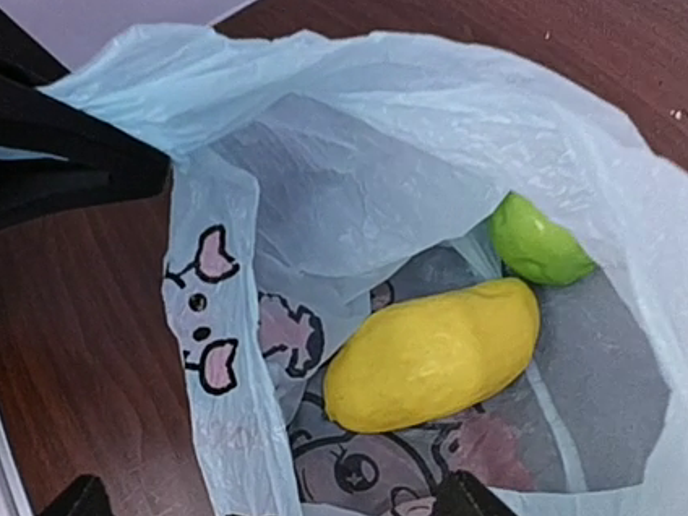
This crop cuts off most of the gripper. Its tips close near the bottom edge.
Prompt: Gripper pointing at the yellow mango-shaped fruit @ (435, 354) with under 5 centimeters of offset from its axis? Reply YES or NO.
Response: NO

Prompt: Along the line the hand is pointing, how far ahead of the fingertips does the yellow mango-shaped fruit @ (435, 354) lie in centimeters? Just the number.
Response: 13.1

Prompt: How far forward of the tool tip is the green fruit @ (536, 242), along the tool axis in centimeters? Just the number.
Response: 15.9

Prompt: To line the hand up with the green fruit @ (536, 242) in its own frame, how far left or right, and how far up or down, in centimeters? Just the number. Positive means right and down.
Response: (13.1, 2.5)

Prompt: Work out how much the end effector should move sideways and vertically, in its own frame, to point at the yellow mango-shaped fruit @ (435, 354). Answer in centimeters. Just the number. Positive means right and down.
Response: (7.6, 6.8)

